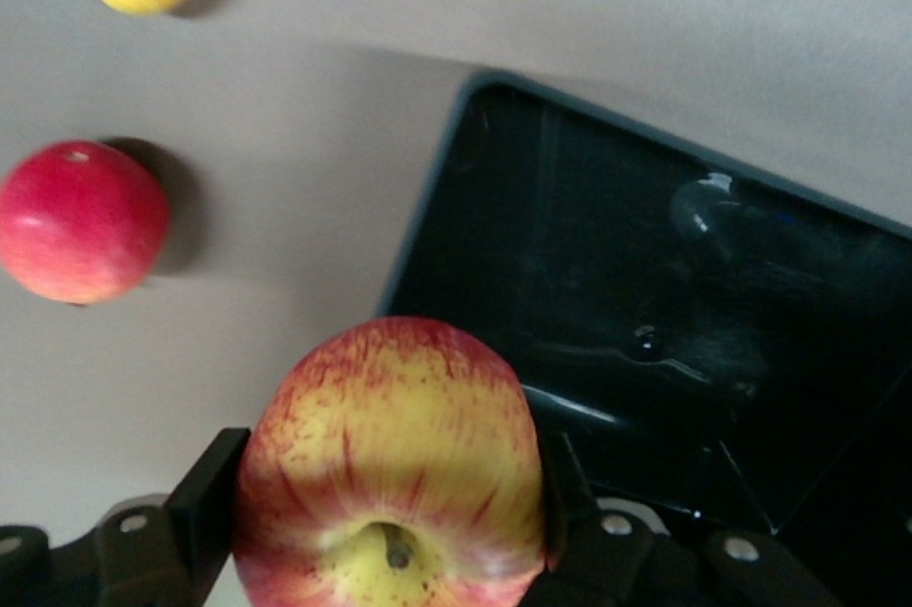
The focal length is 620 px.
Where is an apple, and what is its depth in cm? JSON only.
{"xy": [388, 502], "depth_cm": 12.3}
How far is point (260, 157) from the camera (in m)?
0.33
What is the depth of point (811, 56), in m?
0.30
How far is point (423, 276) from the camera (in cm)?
35.3
